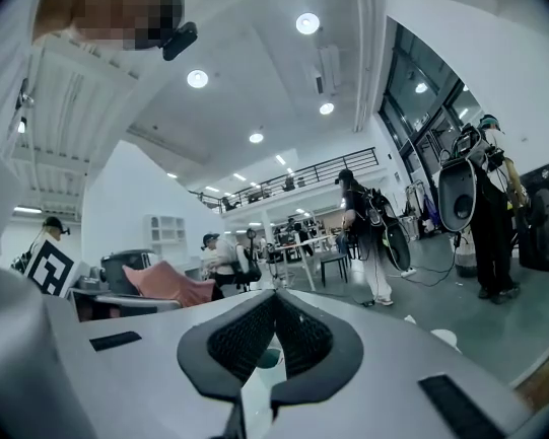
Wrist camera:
<question>Tell me which of pixel (166, 278) and pixel (174, 237) is more distant from the lens.</question>
<answer>Pixel (174, 237).</answer>
<question>Compare the depth of pixel (245, 169) and pixel (305, 191). Which is farther?</question>
<answer>Pixel (245, 169).</answer>
<question>Pixel (273, 236) is further than pixel (242, 113) by how much? A rough figure will do.</question>
<answer>Around 1.7 m.</answer>
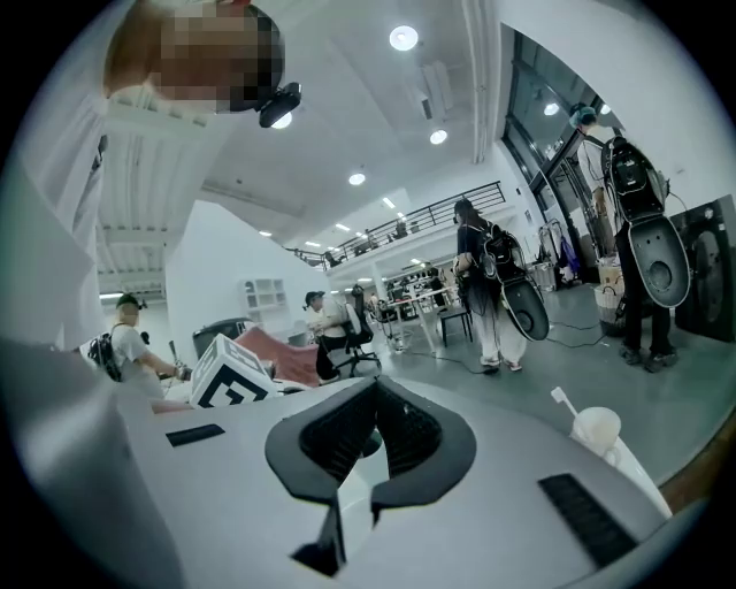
<question>Tell me which of pixel (305, 159) and pixel (472, 232) is more distant from the lens.</question>
<answer>Pixel (305, 159).</answer>
<question>Compare the depth of pixel (481, 182) and pixel (401, 190). Which is farther?</question>
<answer>Pixel (401, 190).</answer>
